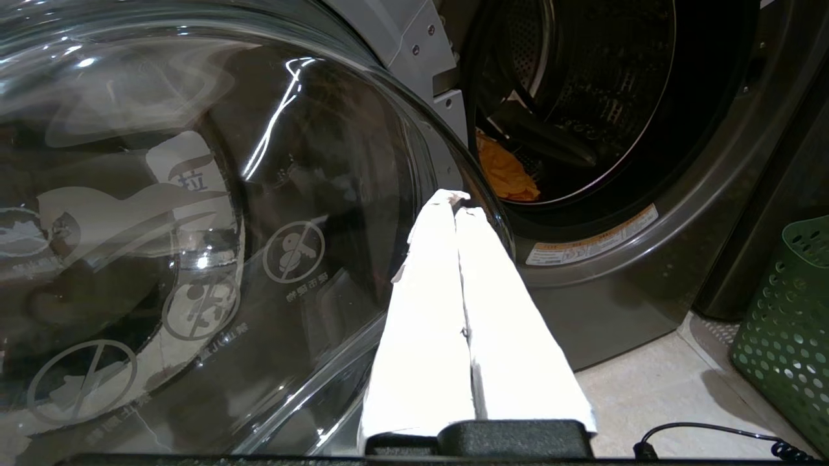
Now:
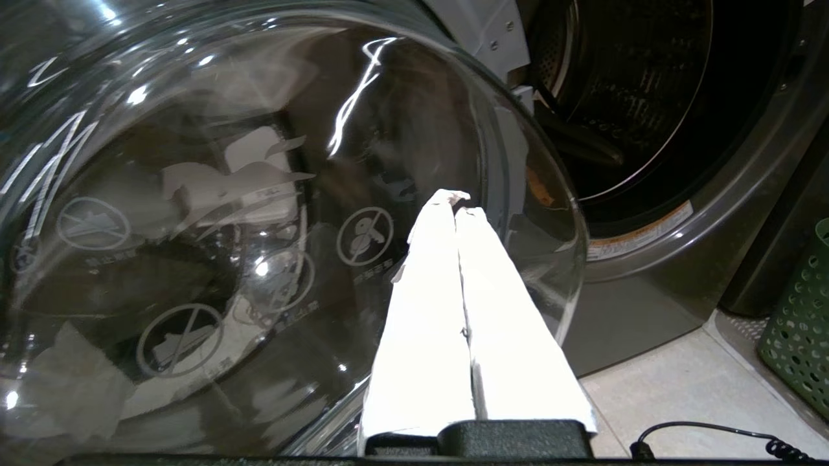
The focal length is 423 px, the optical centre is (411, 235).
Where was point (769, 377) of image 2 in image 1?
[740, 381]
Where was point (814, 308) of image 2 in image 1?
[781, 314]
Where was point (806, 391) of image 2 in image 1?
[775, 397]
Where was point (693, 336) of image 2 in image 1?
[666, 340]
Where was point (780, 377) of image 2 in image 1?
[751, 381]
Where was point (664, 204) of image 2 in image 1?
[629, 207]
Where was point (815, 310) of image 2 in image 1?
[782, 316]
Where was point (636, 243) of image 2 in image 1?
[599, 246]
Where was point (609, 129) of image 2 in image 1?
[584, 130]
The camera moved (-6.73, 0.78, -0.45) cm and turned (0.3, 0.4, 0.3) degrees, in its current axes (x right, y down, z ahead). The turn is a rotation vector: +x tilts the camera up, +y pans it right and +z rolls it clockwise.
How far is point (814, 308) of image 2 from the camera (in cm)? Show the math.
Match in image 1: (781, 314)
Lens distortion: small
With the camera's turn undone = (781, 314) rotated by (-0.3, -0.4, -0.3) degrees = (777, 314)
Disparity in x = 777 − 814 = -37 px
Pixels from centre = 777 − 411 = 366 px
Depth = (focal length × move right − pixels from centre × move ahead) / disparity = (423 × (-6.73) − 366 × (-0.45)) / (-37) = (-2846.79 − (-164.7)) / (-37) = -2682.09 / (-37) = 72.5 cm
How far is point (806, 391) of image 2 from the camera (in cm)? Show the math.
Match in image 1: (775, 397)
Lens distortion: small
With the camera's turn undone = (775, 397) rotated by (-0.3, -0.4, -0.3) degrees = (771, 397)
Disparity in x = 771 − 806 = -35 px
Pixels from centre = 771 − 411 = 360 px
Depth = (focal length × move right − pixels from centre × move ahead) / disparity = (423 × (-6.73) − 360 × (-0.45)) / (-35) = (-2846.79 − (-162)) / (-35) = -2684.79 / (-35) = 76.7 cm
